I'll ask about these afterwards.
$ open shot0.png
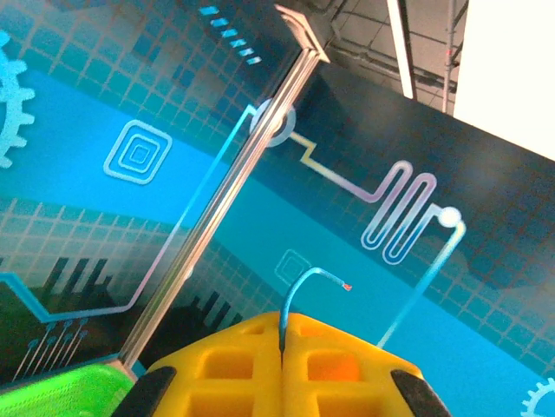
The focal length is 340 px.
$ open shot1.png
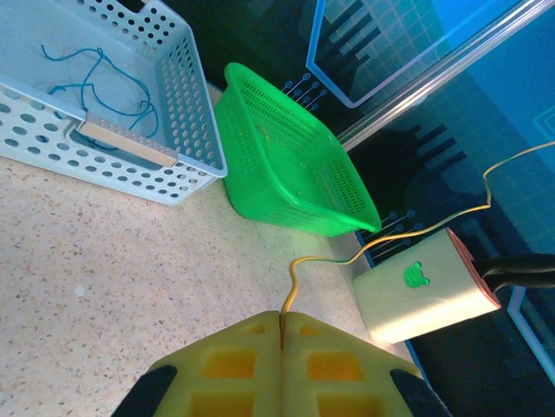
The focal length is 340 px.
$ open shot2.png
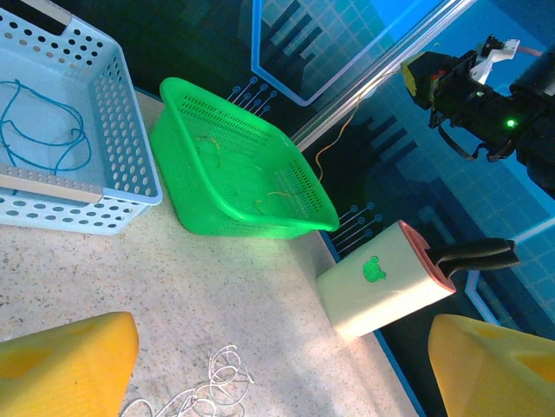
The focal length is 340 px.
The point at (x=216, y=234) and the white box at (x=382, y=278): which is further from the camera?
white box at (x=382, y=278)
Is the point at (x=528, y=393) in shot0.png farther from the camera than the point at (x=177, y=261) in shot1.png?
yes
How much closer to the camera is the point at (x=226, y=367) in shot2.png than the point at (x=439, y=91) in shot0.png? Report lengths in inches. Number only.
117.8
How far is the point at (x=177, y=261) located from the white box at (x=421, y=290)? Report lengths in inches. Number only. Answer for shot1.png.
16.1
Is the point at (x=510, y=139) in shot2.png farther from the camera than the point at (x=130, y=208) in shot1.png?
yes
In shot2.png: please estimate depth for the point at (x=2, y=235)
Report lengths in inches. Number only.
11.5
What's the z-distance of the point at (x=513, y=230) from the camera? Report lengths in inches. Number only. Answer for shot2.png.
26.0
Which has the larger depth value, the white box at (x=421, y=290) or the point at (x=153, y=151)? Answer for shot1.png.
white box at (x=421, y=290)
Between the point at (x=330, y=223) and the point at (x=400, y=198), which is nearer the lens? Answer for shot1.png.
point at (x=330, y=223)
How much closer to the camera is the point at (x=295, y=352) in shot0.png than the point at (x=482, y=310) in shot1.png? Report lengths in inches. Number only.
19.0
